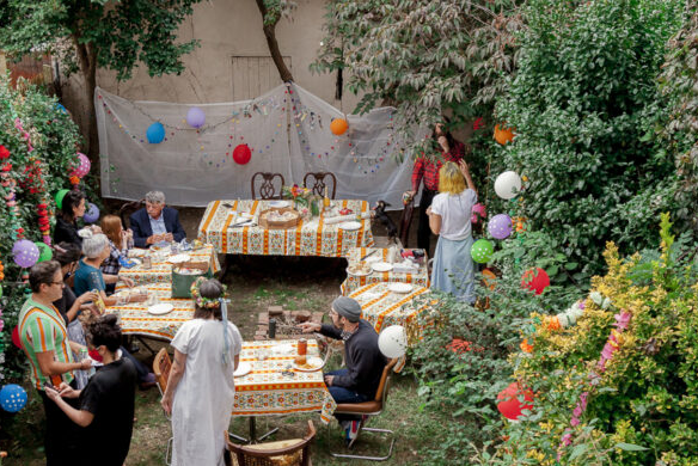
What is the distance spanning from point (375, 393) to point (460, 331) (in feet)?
2.73

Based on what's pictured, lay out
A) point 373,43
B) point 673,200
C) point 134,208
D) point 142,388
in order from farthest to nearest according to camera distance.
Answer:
point 134,208
point 373,43
point 142,388
point 673,200

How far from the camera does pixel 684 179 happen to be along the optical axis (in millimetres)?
5681

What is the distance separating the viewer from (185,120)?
454 inches

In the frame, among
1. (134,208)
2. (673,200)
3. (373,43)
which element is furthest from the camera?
(134,208)

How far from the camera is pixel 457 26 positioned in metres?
8.39

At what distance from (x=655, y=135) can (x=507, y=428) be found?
8.92 ft

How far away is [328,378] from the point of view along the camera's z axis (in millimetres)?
6270

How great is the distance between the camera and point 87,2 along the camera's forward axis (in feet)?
32.9

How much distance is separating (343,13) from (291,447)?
6.04 m

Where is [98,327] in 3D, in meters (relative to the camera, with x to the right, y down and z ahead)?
(-1.61, 0.61, 4.93)

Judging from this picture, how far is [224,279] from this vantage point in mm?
9649

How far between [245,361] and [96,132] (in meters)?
6.86

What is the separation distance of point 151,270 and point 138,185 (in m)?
4.29

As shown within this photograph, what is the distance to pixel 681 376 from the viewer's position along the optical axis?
4.11m

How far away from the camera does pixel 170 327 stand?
6790 millimetres

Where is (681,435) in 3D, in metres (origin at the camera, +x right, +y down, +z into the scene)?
(1.67, 1.02, 3.93)

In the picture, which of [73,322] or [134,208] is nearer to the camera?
[73,322]

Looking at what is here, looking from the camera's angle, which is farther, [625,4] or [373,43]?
[373,43]

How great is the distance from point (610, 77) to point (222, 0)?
6.92 metres

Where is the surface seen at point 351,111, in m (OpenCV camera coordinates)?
(0.04, -1.89, 11.99)

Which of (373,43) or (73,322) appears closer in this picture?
(73,322)

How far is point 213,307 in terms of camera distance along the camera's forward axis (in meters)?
5.21
